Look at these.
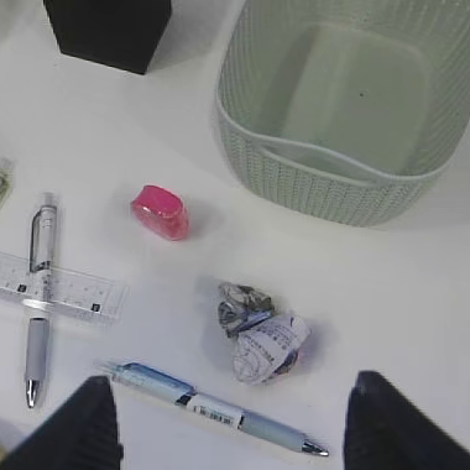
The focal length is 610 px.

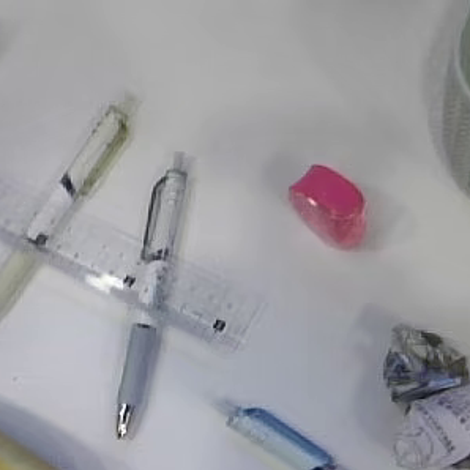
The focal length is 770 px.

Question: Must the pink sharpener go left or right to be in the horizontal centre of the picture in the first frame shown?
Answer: right

